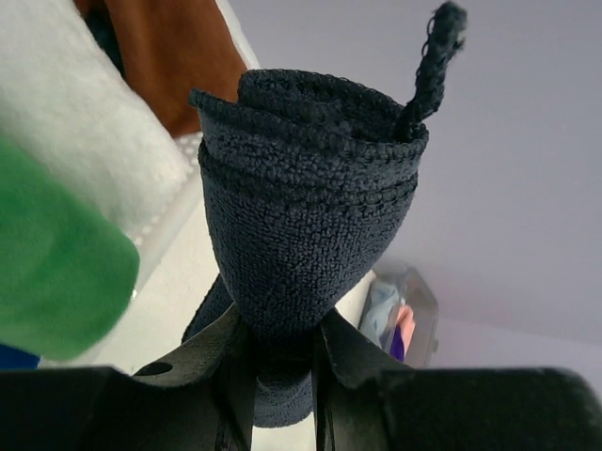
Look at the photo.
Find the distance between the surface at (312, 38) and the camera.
roughly 36.9cm
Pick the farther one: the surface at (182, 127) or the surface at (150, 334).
the surface at (150, 334)
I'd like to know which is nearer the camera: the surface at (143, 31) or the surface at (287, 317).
the surface at (287, 317)
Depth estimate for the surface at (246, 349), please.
roughly 10.2cm
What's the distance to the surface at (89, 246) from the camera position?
roughly 18.8cm
